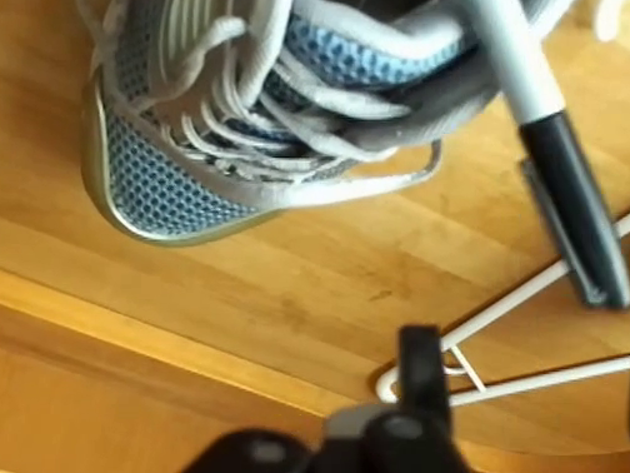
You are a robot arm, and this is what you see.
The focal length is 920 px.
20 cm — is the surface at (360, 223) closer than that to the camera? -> No.
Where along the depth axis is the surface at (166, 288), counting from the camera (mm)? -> 466 mm.
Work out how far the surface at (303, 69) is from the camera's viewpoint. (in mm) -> 225 mm.
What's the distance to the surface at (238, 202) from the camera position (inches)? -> 12.6 in.
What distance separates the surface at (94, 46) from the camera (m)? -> 0.357 m.
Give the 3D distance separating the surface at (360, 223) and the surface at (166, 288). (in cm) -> 11.2 cm.
